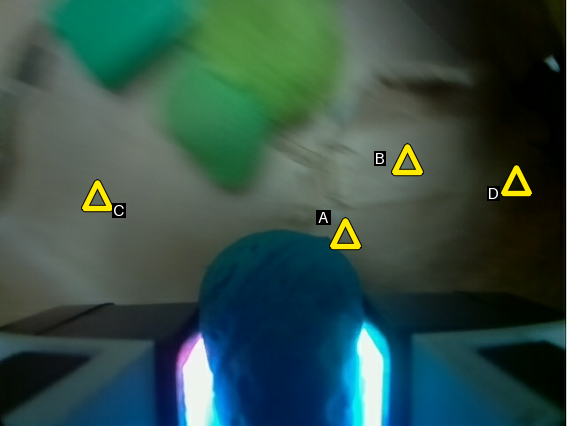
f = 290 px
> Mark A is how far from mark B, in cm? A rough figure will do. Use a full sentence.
A string stretched from mark B to mark A would measure 4 cm.
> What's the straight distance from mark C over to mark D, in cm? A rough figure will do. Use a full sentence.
The Euclidean distance from mark C to mark D measures 16 cm.
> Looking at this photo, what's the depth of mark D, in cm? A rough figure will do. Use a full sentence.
The distance between the lens and mark D is 10 cm.
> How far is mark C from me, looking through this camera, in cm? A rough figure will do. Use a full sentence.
Measured from the camera, mark C is 11 cm away.
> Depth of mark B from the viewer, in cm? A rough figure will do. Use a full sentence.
The z-distance from the camera to mark B is 11 cm.
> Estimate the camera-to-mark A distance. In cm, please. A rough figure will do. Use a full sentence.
The distance between the lens and mark A is 12 cm.
